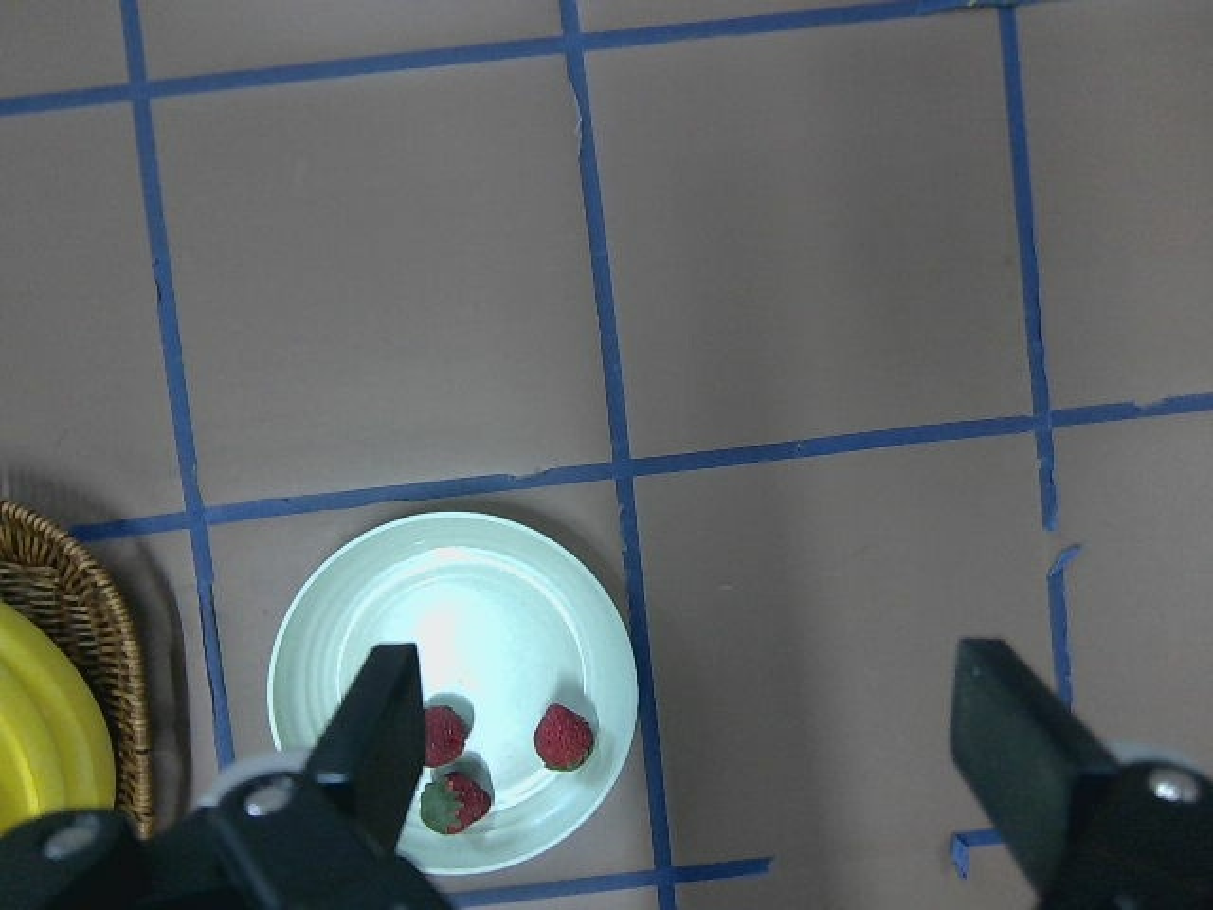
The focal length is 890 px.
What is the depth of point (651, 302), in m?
0.489
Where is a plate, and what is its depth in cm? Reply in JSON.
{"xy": [516, 626], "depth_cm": 48.8}
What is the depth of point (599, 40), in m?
0.482
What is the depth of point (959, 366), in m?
0.496
